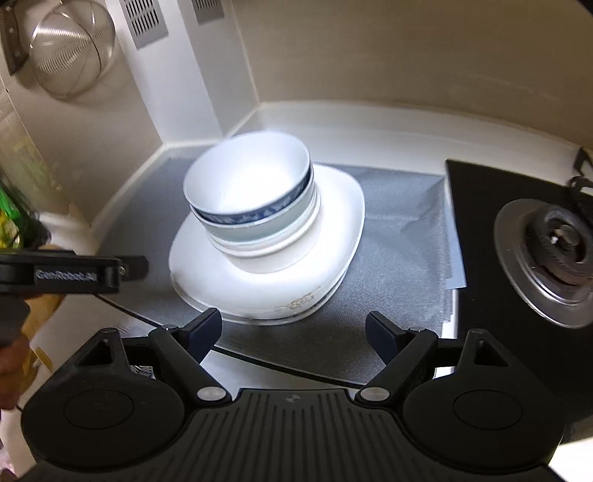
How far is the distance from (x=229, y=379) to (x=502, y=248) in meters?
0.310

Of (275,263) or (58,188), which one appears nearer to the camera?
(275,263)

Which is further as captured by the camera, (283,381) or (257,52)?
(257,52)

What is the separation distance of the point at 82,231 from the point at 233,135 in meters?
0.347

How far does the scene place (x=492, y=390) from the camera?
0.049 m

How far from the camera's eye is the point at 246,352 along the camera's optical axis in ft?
0.795

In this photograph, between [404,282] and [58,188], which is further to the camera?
[58,188]

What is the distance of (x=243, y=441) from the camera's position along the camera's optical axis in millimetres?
43

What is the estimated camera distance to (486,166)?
333 millimetres

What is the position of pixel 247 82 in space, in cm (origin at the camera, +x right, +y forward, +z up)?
(-9.3, 50.0, 34.1)

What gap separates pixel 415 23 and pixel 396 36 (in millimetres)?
45

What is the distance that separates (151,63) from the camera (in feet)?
1.204

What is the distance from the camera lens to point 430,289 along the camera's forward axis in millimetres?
238

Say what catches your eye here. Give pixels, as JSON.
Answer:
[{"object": "dark blue band", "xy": [248, 216]}, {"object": "plain white ceramic bowl", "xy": [274, 256]}, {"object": "pale green bowl", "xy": [259, 234]}]

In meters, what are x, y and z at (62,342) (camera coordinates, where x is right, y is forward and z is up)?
(-0.328, 0.282, -0.134)

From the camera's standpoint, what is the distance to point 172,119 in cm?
46.3

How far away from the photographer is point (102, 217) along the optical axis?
0.395 metres

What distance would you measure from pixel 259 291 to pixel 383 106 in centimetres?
42.4
